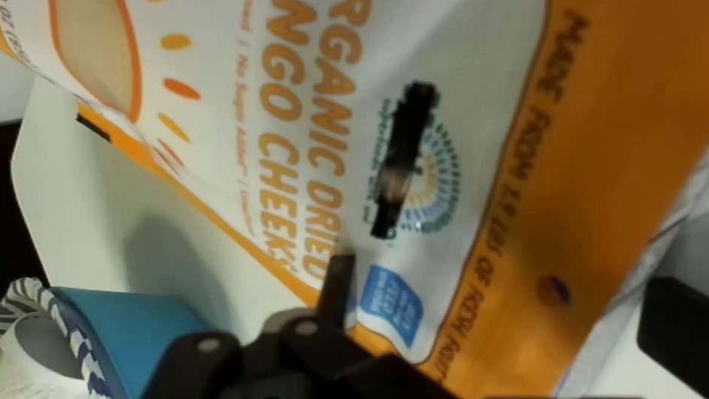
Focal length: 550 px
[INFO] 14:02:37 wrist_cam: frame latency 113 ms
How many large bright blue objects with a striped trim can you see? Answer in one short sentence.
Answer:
I can see one.
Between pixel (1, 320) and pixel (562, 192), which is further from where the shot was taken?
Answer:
pixel (1, 320)
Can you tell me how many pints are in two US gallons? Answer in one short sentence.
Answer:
There are 16 US pints in two US gallons.
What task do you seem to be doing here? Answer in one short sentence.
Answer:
I seem to be handling a bag of organic dried mango cheeks with my gripper.
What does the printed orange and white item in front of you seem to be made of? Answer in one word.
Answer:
Plastic
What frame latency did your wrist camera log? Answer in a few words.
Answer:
113 ms
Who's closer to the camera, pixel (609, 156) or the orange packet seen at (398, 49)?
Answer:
pixel (609, 156)
